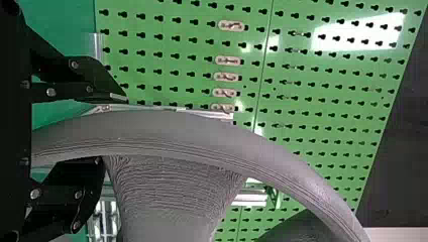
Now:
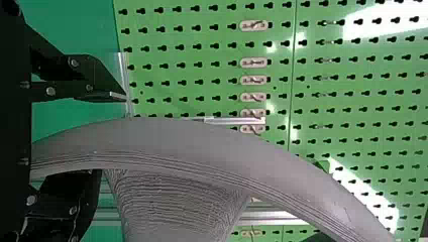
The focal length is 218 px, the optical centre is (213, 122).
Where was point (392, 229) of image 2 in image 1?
hidden
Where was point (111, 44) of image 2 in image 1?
[87, 24]
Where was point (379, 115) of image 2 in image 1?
[330, 120]
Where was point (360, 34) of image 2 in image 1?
[322, 48]
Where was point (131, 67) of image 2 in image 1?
[107, 49]
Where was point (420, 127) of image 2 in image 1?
[361, 134]
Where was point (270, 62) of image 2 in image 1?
[242, 62]
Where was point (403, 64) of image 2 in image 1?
[353, 78]
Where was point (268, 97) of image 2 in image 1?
[237, 94]
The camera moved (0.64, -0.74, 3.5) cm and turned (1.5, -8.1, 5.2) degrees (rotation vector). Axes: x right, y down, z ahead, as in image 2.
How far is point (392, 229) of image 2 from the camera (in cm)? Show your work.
In image 1: hidden, so can't triangulate
Depth: about 77.8 cm
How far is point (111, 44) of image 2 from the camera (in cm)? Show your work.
In image 1: (87, 24)
Lens distortion: small
With the camera's turn undone = (87, 24) rotated by (-1.5, 8.1, -5.2) degrees = (119, 47)
Parallax in x = 119 - 111 = 8 px, too small to triangulate
Depth: about 57.3 cm
